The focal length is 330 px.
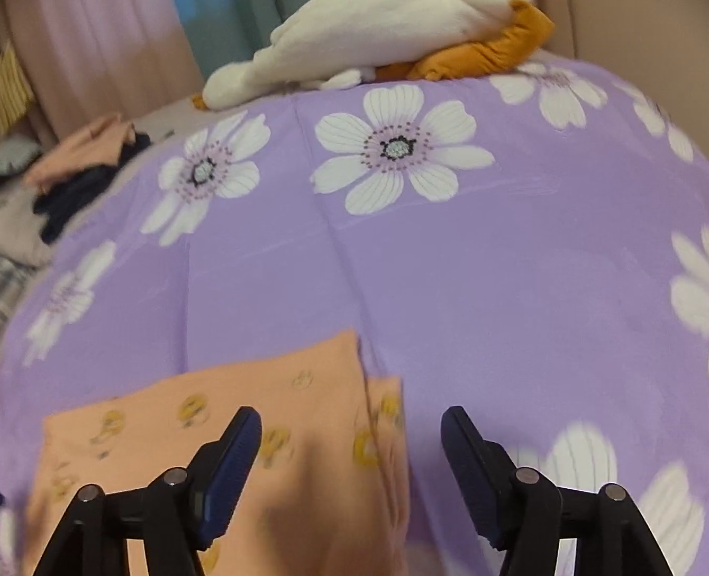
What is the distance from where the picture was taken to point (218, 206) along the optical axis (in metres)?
0.40

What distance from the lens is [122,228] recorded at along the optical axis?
46.1cm

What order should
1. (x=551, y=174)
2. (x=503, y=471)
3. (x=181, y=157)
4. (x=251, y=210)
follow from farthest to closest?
(x=181, y=157) > (x=251, y=210) > (x=551, y=174) > (x=503, y=471)

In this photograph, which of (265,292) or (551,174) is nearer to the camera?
(265,292)

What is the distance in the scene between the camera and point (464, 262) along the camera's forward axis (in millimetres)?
249

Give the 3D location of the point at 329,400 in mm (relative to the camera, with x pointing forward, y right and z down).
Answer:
(182, -14, 65)

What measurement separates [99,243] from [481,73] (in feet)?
2.35

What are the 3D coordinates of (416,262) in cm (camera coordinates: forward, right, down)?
(26.0, 4.9, -2.1)

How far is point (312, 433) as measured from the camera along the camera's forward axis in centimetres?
17.0

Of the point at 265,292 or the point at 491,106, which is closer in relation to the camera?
the point at 265,292

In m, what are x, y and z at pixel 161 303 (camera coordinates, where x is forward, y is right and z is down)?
(0.305, -0.205, 0.011)

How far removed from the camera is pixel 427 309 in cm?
22.6

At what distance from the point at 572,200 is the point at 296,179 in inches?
12.68

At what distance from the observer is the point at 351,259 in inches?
10.94

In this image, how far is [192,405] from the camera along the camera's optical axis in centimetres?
20.3

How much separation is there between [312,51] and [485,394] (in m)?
0.57

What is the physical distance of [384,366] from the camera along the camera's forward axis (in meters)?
0.20

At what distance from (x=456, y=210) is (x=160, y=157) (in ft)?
1.68

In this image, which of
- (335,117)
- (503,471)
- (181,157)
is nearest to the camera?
(503,471)

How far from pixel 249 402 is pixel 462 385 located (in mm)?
136

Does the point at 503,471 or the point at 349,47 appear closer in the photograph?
the point at 503,471

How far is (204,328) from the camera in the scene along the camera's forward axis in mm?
263

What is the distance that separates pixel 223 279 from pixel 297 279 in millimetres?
83
